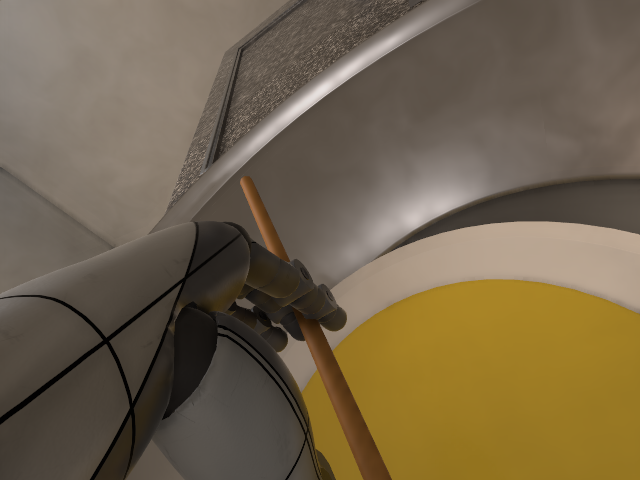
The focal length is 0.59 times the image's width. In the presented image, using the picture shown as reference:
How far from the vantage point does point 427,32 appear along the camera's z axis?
0.433m

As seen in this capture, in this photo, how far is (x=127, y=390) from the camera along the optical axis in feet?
0.204

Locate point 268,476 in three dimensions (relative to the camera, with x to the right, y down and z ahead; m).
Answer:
(-0.011, 0.051, 0.084)

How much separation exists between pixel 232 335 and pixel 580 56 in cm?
40.9

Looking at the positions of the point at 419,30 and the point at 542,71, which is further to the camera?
the point at 419,30

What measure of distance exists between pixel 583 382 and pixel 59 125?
3.656 m

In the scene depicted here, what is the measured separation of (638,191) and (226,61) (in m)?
2.040

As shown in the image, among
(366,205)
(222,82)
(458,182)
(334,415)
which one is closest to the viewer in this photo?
(334,415)

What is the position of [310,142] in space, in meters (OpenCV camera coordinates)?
(-0.012, -0.120, 0.477)

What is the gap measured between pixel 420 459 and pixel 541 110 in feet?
1.081

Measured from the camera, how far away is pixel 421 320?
32.3 centimetres

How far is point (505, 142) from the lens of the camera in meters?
0.397

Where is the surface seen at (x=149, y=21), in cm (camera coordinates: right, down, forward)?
(-115.2, -147.6, 262.3)

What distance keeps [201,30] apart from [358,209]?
9.114ft

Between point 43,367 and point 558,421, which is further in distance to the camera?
point 558,421

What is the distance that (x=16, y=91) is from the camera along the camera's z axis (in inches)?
111.18

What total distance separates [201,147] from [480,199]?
3.291 ft

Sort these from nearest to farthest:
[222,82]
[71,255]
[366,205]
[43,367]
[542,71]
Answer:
[43,367]
[542,71]
[366,205]
[222,82]
[71,255]

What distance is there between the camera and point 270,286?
16.2 cm

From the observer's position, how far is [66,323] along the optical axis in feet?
0.201

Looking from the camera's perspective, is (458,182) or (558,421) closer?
(558,421)

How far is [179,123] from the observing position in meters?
3.082

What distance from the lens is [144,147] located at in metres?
3.181
